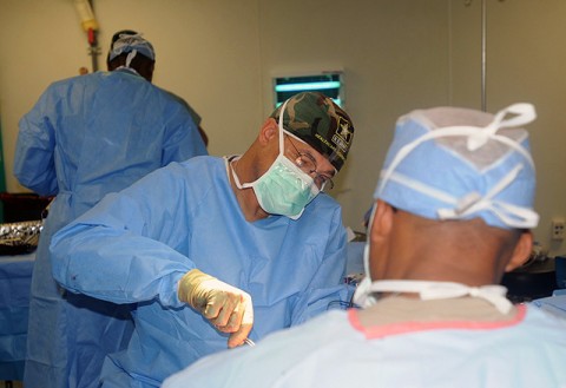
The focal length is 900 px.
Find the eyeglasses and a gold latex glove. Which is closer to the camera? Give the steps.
Eyeglasses: at (311, 169), depth ≈ 184.3 cm
Gold latex glove: at (218, 304), depth ≈ 150.8 cm
Comparison: 150.8 < 184.3
Closer: gold latex glove
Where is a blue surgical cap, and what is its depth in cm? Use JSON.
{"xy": [462, 166], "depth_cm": 119.6}
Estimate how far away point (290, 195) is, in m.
1.82
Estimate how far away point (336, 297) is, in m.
1.80
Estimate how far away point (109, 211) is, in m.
1.67
